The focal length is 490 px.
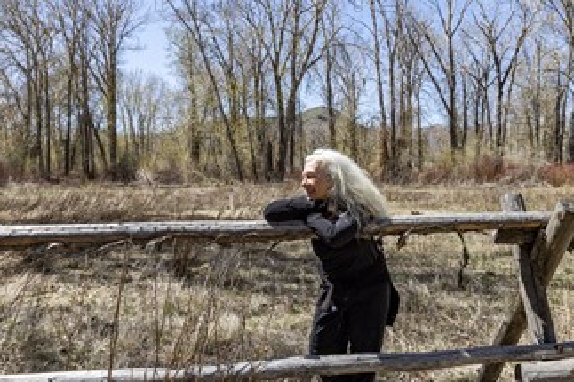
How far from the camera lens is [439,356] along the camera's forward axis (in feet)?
8.29

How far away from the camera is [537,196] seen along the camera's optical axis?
1680cm

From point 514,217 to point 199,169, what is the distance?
3305cm

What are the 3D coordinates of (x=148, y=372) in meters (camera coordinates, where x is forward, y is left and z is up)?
(2.33, 0.63, -0.84)

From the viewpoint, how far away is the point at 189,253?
644cm

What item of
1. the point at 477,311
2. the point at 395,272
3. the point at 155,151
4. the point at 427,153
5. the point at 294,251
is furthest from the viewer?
the point at 155,151

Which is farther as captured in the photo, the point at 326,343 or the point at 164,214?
the point at 164,214

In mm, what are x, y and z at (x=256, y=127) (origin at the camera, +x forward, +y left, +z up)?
(35202, 2044, 4612)

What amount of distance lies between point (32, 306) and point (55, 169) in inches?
1465

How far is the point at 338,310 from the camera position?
110 inches

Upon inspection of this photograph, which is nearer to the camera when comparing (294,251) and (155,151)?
(294,251)

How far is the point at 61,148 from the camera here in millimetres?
42344

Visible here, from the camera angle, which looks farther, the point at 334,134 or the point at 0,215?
the point at 334,134

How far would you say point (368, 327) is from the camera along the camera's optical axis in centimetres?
282

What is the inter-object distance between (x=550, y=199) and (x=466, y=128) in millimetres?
22982

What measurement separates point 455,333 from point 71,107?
1590 inches

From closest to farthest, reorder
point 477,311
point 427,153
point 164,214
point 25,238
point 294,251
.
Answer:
point 25,238 < point 477,311 < point 294,251 < point 164,214 < point 427,153

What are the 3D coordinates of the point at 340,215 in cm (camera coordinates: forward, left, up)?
(258, -29, -13)

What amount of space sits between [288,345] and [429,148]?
3606cm

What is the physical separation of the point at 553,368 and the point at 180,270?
16.8 ft

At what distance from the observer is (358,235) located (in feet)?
8.36

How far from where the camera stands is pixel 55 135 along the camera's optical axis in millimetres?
41260

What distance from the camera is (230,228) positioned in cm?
263
